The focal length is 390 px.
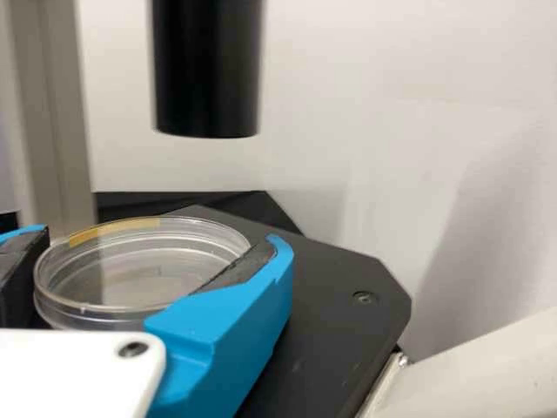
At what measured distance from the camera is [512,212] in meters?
0.324

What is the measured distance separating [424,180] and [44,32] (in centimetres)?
36.8

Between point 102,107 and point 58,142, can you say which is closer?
point 58,142

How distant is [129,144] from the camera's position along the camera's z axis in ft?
2.737

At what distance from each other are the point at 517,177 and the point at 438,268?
0.456ft

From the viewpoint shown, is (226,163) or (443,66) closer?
(443,66)

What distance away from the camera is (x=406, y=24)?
0.450 metres

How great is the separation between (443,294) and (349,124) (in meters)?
0.299

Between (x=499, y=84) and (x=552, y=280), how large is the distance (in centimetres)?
16.2

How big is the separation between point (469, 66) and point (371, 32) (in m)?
0.205

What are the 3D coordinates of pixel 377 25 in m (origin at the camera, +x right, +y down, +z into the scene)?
(0.129, -0.237, 0.513)

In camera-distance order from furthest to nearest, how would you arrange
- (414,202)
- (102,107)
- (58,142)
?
(102,107), (414,202), (58,142)

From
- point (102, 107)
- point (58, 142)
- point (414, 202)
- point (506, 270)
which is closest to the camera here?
point (58, 142)

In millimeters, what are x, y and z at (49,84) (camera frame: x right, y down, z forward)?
(-133, -72, 229)

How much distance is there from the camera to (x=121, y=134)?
2.696 feet

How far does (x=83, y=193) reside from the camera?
10.45 inches

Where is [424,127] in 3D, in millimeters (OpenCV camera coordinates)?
(160, -88, 431)

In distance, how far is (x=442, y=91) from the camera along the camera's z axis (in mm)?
399

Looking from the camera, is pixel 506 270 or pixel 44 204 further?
pixel 506 270

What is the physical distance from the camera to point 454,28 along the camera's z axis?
375 mm

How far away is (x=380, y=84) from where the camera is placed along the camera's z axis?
0.513 m

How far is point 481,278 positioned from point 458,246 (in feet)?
0.129

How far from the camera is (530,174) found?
0.998ft
